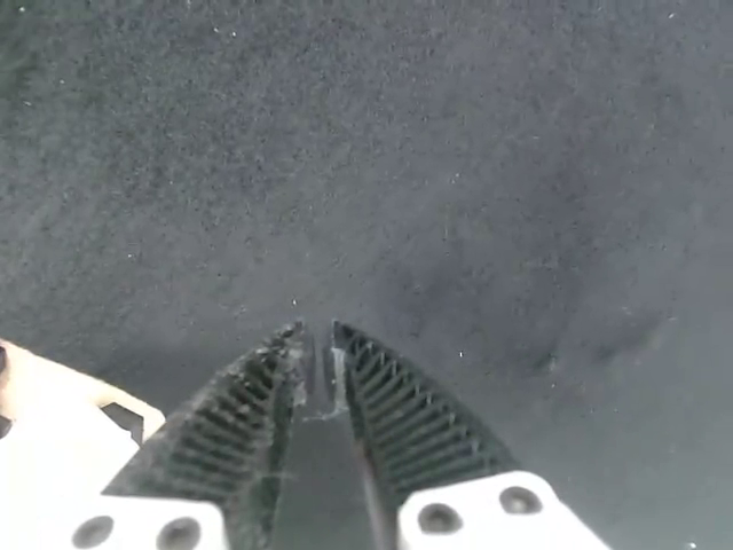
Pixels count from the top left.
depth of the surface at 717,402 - 0.29 m
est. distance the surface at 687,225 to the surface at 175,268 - 0.22 m
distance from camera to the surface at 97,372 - 0.19 m
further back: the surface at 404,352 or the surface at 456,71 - the surface at 404,352
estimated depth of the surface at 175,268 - 0.18 m
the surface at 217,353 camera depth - 0.20 m
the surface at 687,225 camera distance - 0.24 m
